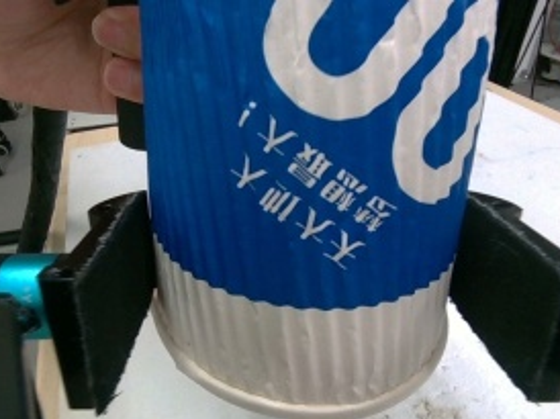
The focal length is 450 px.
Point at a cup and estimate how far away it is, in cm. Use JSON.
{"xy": [315, 95], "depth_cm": 6.9}
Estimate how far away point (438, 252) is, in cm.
8.9
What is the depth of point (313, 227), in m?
0.078
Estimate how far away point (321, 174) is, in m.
0.074
